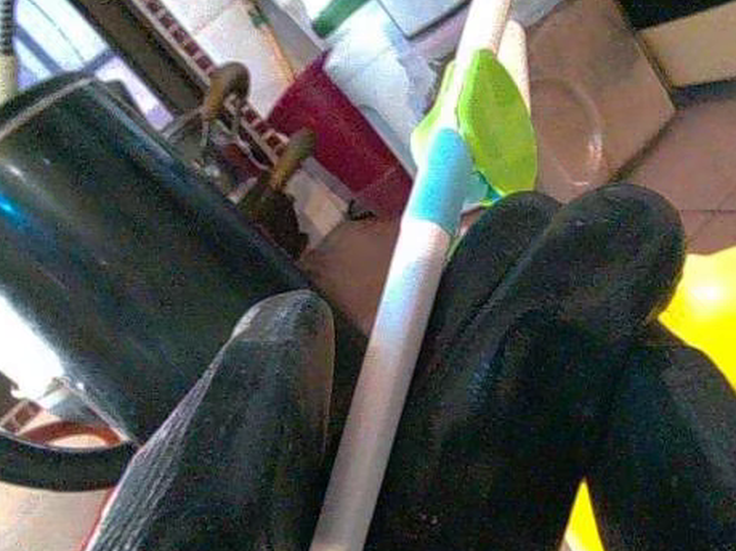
**Question:** Can you tell how far the white toothbrush @ (398, 303) is from the camera, in cm?
**Answer:** 8.3 centimeters

**Question:** Determine whether pixel (279, 181) is located at a distance greater than 30 centimeters from the camera.
**Answer:** Yes

**Question:** Which is at a greater distance from the camera, pixel (77, 197) or pixel (452, 128)?
**Answer:** Pixel (77, 197)

